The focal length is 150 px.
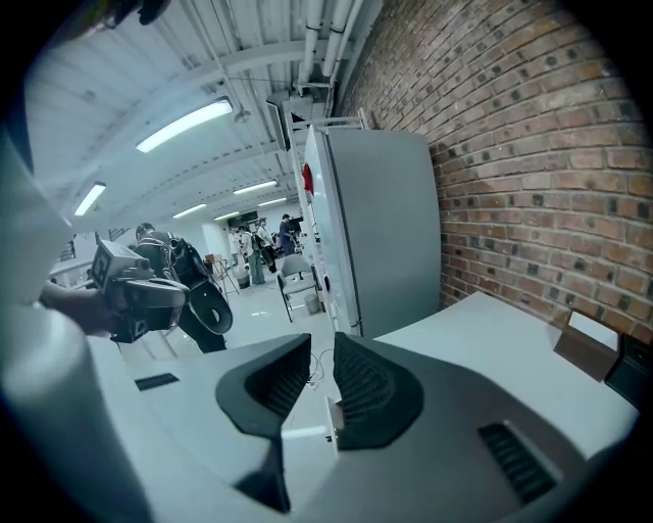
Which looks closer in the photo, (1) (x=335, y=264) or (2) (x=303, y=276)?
(1) (x=335, y=264)

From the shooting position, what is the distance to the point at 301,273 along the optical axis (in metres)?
2.31

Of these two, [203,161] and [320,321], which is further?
[203,161]

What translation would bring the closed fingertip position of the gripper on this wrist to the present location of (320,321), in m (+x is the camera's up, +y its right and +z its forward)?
(-0.717, -0.089, 1.745)

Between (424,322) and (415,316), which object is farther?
(415,316)

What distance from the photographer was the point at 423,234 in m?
0.66

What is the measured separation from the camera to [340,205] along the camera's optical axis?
56.7cm

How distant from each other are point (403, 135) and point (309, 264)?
186.4 cm

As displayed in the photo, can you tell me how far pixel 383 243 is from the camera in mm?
624

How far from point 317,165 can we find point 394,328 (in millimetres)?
845

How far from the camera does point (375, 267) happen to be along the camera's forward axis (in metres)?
0.64

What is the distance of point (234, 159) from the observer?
2469 millimetres

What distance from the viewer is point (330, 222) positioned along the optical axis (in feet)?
1.91

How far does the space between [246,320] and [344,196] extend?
7.804 ft

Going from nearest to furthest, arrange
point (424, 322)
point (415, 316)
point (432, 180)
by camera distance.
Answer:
point (424, 322), point (432, 180), point (415, 316)

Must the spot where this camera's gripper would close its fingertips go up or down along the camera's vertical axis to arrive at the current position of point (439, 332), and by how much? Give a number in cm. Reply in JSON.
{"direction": "down", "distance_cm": 20.5}

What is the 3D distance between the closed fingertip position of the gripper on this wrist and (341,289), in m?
0.58

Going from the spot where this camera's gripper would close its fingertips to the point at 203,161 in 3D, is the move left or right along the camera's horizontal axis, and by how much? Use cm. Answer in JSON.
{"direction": "left", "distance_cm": 251.6}

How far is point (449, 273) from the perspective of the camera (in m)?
0.73

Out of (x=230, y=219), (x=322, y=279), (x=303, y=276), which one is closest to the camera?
(x=322, y=279)

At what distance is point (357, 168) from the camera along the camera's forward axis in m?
0.54

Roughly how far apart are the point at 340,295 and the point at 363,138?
0.70m

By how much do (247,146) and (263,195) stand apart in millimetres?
1252

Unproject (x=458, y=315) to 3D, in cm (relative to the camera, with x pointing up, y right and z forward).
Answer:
(-21.9, 51.8, 48.3)

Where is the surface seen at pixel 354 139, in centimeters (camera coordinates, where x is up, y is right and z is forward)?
(47.8, 10.3, 51.1)

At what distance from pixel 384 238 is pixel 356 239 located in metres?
0.12

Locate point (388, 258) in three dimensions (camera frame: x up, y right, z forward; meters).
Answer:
(0.005, 0.261, 0.644)
